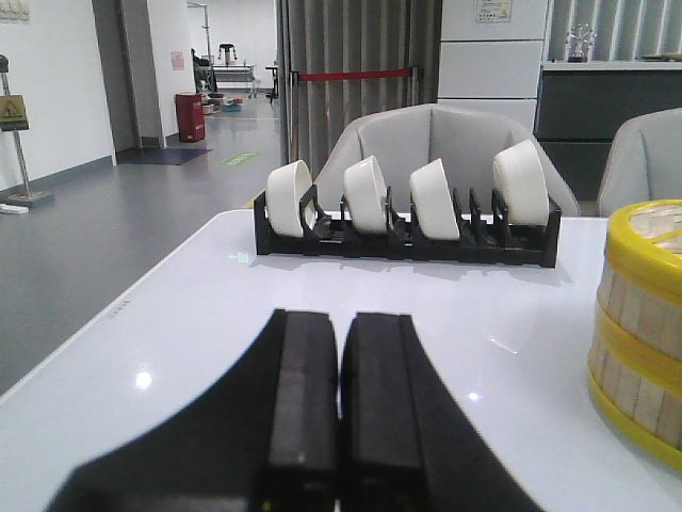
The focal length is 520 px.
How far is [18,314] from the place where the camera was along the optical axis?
89.39 inches

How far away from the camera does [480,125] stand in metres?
1.01

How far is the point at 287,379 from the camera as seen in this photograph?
0.09m

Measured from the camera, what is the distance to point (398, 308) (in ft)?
1.89

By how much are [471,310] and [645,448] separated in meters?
0.23

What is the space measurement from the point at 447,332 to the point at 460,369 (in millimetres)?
65

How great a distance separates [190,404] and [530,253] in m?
0.65

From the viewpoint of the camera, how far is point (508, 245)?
0.68m

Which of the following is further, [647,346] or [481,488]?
[647,346]

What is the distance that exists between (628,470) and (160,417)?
13.35 inches

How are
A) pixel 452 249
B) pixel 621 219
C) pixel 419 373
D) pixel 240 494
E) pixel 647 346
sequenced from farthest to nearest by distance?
pixel 452 249 > pixel 621 219 > pixel 647 346 > pixel 419 373 > pixel 240 494

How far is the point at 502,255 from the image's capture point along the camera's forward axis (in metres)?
0.68

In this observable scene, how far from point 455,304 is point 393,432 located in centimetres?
52.2

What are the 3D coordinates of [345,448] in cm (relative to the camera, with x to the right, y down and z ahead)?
(0.1, 3.3, 8.0)

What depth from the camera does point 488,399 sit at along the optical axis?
16.77 inches

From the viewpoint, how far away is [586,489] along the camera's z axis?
1.109ft

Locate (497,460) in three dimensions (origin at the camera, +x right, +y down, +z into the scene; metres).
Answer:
(0.023, 0.033, 0.077)

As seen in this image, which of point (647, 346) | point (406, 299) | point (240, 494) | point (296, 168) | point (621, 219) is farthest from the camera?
point (296, 168)

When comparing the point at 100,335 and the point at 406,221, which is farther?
the point at 406,221

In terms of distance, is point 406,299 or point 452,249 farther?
point 452,249

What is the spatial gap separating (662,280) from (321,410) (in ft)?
1.07

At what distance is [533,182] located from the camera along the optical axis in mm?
652

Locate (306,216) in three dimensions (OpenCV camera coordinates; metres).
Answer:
(-0.051, -0.024, 0.748)
